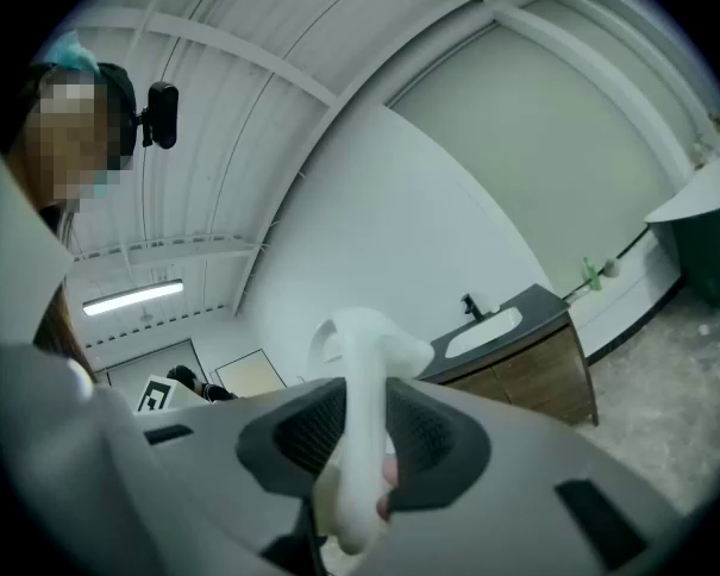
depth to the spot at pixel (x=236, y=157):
47.5 in.
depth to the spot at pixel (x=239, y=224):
72.4 in.
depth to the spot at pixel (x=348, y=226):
57.7 in.
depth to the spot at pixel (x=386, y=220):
50.0 in.
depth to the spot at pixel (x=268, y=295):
96.0 in.
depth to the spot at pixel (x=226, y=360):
104.5 in.
